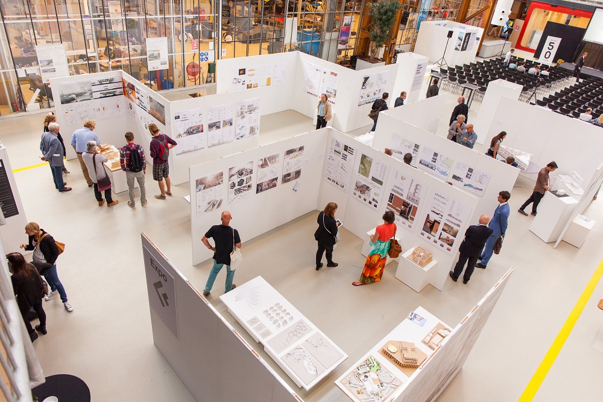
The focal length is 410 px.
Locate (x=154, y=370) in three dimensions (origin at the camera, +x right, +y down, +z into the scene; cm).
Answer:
(-180, 207, 503)

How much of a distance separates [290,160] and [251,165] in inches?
34.0

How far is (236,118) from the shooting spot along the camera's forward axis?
30.0 ft

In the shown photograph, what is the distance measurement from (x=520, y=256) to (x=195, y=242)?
6.01 meters

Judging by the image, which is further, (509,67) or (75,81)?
(509,67)

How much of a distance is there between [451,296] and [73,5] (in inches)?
439

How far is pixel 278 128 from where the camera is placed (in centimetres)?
1169

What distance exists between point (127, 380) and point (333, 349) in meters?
2.50

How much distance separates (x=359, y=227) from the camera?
7.74 m

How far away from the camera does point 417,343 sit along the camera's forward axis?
495 cm

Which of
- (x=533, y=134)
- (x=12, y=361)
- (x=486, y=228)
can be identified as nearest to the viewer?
(x=12, y=361)

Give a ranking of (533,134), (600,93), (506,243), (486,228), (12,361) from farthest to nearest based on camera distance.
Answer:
(600,93), (533,134), (506,243), (486,228), (12,361)

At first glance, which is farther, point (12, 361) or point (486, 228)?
point (486, 228)

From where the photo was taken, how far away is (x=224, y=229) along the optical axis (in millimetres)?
5441

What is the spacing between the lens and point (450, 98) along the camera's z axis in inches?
607

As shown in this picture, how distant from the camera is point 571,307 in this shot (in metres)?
6.80

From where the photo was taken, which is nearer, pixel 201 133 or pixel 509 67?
pixel 201 133

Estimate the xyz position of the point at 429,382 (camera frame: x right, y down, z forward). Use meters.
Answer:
(1.27, 1.80, 4.06)

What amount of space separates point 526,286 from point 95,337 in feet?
22.3

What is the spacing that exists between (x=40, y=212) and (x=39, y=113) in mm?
4837

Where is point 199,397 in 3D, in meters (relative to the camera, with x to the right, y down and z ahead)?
(-1.16, 2.23, 4.67)

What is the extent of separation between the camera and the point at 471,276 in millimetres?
7160

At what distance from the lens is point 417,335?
5.06 metres
